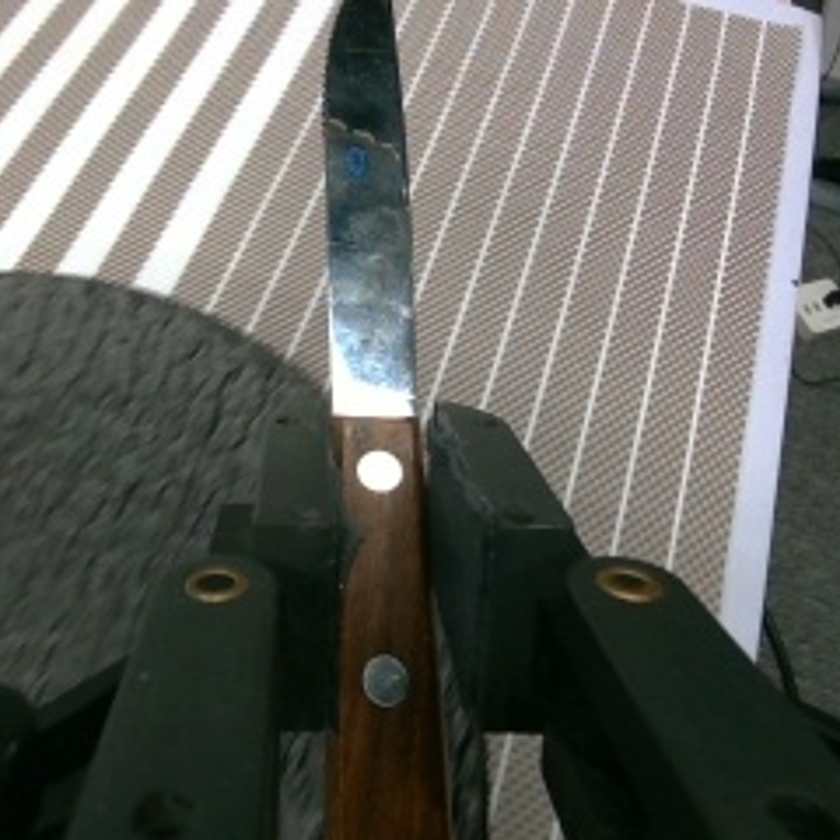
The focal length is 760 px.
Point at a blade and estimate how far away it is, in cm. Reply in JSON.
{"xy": [372, 327], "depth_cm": 10.2}
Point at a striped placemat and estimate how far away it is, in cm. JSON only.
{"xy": [36, 134], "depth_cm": 23.6}
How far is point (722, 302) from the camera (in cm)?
20.8
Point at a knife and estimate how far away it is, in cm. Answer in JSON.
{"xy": [386, 754], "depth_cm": 8.2}
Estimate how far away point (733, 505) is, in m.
0.180
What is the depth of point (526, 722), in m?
0.076
